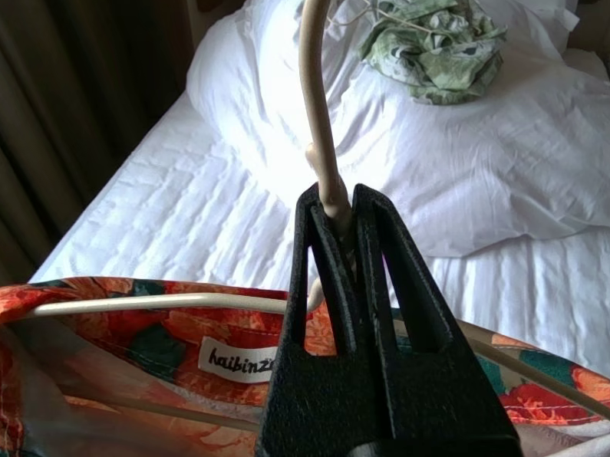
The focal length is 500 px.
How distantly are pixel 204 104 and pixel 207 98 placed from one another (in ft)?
0.067

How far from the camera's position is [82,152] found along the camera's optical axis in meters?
1.808

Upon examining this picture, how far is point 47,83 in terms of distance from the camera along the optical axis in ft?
5.364

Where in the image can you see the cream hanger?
(312, 80)

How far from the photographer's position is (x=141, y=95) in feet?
6.602

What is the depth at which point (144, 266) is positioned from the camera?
0.979 meters

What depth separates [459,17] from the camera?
0.859 meters

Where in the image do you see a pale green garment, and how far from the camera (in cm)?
(432, 43), 84.2 cm

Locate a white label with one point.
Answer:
[235, 360]

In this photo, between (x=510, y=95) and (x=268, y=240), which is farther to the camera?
(x=268, y=240)

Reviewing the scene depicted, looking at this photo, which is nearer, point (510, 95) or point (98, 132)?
point (510, 95)

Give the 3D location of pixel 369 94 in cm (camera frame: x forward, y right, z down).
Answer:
(90.0, 11.7, -24.7)

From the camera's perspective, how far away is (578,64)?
4.570 ft

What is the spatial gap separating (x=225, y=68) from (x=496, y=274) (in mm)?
760

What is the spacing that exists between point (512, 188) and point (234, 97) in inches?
25.16

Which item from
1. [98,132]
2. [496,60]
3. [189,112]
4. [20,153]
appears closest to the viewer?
[496,60]

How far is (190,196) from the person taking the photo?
111.1 centimetres

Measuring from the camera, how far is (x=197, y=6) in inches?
54.95

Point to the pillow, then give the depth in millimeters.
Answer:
[508,158], 874 millimeters

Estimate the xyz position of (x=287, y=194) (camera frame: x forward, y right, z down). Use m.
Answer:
(1.059, -0.039, -0.075)

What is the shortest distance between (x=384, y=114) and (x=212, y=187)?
0.443 metres
